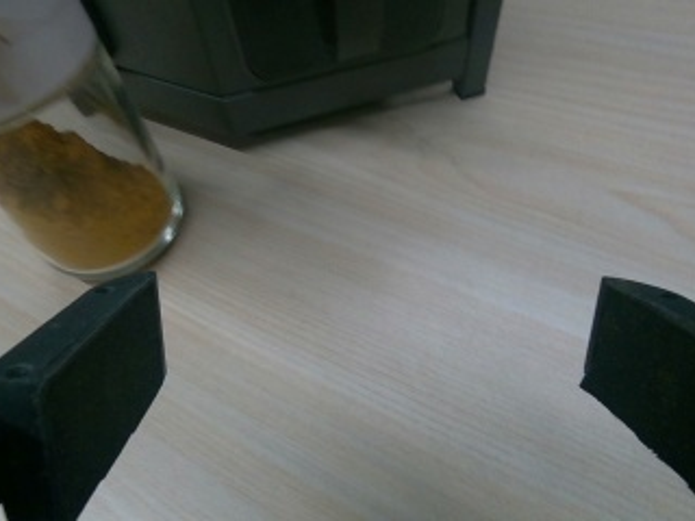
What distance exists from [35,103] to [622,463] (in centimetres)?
22.2

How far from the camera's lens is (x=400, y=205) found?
0.223 m

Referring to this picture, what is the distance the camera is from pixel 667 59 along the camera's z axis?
0.894 feet

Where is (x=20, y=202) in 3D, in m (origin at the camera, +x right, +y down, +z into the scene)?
(-0.122, -0.022, 0.171)

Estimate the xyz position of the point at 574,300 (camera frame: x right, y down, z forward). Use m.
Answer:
(0.088, 0.016, 0.187)

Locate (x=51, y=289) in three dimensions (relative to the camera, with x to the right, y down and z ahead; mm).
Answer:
(-135, 13, 208)

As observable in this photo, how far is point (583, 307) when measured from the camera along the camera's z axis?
0.185 m

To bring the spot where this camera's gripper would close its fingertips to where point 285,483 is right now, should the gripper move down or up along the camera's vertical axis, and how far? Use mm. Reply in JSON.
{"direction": "down", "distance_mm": 67}

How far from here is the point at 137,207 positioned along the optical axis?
0.196 m

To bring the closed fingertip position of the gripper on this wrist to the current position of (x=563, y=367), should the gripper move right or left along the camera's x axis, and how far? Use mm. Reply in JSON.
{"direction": "right", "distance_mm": 73}

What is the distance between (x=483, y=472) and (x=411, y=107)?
19.0 centimetres

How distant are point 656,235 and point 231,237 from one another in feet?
0.606

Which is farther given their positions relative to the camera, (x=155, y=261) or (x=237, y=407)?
(x=155, y=261)

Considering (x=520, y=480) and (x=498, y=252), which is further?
(x=498, y=252)

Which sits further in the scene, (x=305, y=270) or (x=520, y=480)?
(x=305, y=270)

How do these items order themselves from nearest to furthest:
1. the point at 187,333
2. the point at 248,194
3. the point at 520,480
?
the point at 520,480 < the point at 187,333 < the point at 248,194

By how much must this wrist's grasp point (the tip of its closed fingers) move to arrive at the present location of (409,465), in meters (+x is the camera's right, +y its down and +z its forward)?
(0.016, 0.061, 0.043)

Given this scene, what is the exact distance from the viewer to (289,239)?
216 mm

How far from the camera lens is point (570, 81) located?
267 millimetres

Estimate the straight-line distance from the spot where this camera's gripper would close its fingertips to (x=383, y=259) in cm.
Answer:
9.4

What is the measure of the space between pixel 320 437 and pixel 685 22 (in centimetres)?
32.2

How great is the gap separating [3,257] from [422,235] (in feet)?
0.658

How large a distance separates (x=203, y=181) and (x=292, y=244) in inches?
2.60

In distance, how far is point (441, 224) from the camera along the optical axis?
21.4cm

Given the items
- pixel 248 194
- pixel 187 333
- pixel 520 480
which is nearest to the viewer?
pixel 520 480

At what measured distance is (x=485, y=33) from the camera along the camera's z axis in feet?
0.792

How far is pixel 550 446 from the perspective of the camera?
15.6 centimetres
